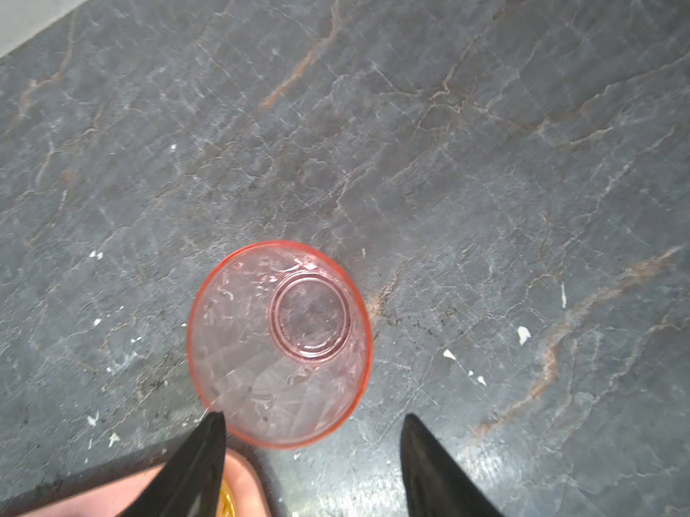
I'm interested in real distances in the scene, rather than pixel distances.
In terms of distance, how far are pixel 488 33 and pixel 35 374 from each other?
1.447 ft

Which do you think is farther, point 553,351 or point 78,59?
point 78,59

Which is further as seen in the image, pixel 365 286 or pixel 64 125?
pixel 64 125

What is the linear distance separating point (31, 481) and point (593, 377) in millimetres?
435

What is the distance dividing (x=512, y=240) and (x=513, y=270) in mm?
19

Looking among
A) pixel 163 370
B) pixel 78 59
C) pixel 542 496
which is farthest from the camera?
pixel 78 59

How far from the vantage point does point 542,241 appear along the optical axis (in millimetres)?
210

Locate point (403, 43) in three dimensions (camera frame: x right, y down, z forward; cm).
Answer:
(4.1, -14.8, 22.4)

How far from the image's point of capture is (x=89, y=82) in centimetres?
24.1

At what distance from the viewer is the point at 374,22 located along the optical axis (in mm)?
226

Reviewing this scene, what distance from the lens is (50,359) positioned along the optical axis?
22.9cm

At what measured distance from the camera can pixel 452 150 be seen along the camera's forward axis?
217mm

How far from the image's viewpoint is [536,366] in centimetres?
20.6

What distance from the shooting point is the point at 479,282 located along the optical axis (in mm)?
211

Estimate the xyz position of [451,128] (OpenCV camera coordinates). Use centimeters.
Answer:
(7.3, -8.6, 21.8)

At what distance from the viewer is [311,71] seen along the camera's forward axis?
22.8cm

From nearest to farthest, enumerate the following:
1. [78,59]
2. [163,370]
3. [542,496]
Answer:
1. [542,496]
2. [163,370]
3. [78,59]

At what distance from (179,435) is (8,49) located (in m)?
0.38

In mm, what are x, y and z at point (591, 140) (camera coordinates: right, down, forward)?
(157, -71, 212)

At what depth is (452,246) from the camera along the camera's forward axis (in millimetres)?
214

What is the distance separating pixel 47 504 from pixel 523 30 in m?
0.50

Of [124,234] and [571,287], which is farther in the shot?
[124,234]

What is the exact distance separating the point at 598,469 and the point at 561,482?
0.073 feet
